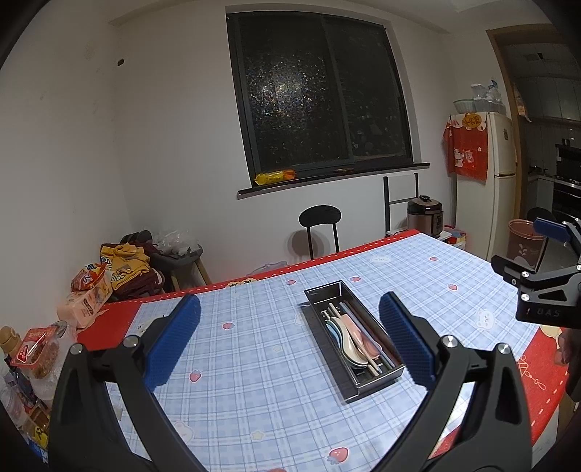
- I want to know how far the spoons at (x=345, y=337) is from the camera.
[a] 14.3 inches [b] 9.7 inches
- a
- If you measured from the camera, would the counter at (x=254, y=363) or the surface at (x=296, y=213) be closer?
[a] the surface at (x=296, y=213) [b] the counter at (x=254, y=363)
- b
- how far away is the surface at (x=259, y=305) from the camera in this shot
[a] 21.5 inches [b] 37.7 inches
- a
